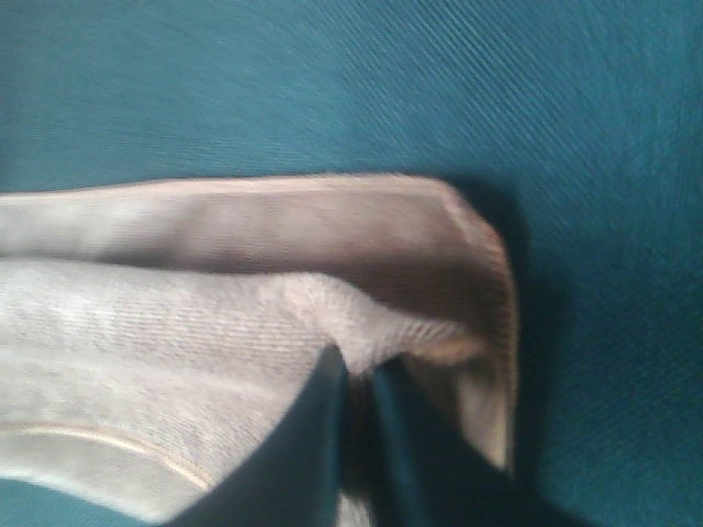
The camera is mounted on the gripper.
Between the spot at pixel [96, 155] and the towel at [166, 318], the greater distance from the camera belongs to the spot at pixel [96, 155].
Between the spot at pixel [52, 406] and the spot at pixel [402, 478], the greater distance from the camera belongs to the spot at pixel [52, 406].
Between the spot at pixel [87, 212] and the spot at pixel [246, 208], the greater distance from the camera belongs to the spot at pixel [87, 212].
